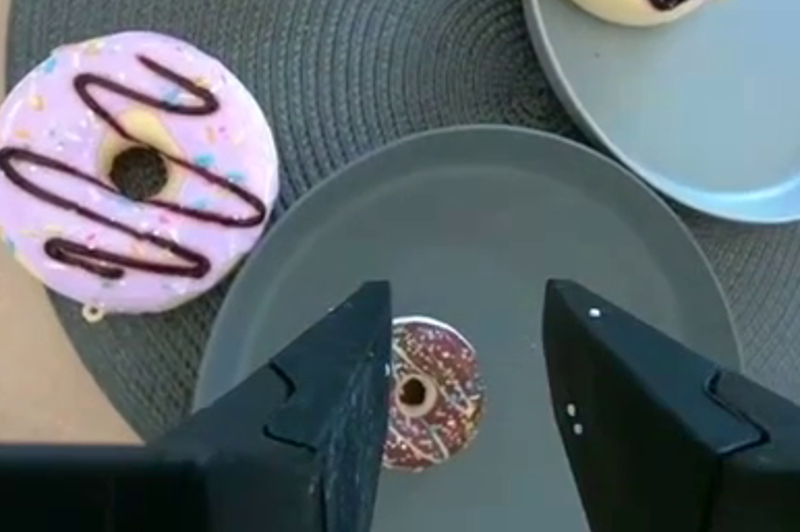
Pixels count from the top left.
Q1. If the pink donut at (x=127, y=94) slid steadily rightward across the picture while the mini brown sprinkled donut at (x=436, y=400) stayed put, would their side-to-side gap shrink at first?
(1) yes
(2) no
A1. 1

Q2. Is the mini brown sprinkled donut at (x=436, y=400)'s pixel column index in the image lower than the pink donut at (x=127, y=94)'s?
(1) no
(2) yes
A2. 1

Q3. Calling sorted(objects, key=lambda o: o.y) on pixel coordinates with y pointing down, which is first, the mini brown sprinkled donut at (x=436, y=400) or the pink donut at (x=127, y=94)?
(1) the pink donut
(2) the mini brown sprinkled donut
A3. 1

